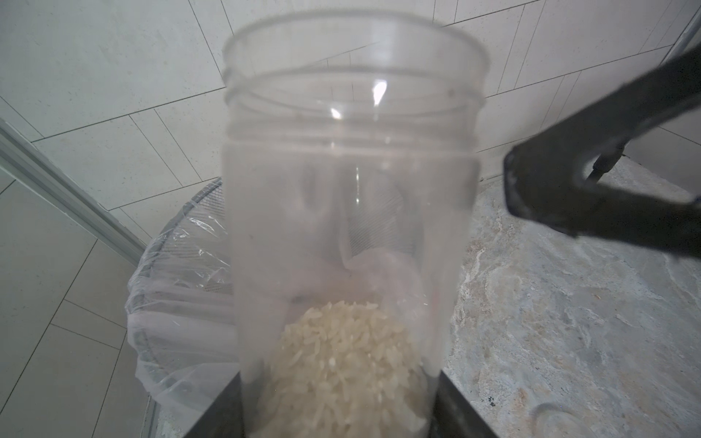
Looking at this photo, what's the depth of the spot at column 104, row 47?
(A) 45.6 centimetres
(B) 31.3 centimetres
B
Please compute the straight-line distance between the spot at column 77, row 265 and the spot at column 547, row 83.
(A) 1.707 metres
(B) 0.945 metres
B
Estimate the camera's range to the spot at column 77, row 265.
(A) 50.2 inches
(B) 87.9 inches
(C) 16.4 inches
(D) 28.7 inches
C
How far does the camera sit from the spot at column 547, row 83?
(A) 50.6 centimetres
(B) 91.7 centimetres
A
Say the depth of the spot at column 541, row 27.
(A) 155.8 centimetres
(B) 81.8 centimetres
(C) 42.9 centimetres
C
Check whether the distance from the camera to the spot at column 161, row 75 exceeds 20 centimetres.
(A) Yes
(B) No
A
